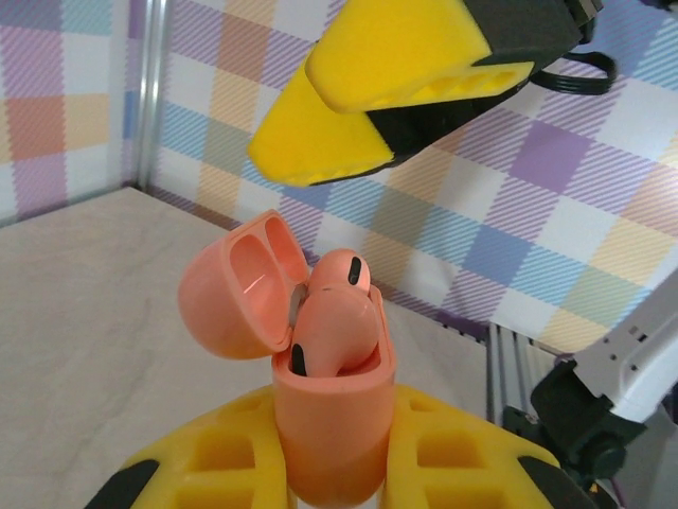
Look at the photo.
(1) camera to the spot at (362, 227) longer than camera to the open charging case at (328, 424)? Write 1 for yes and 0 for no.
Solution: 1
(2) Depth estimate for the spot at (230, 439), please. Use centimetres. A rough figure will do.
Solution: 7 centimetres
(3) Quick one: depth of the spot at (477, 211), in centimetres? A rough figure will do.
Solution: 69 centimetres
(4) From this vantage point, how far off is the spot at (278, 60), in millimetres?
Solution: 693 millimetres
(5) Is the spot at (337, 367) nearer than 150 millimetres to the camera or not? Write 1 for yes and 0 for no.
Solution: 1
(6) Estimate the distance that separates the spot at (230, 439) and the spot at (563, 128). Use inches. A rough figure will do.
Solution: 27 inches
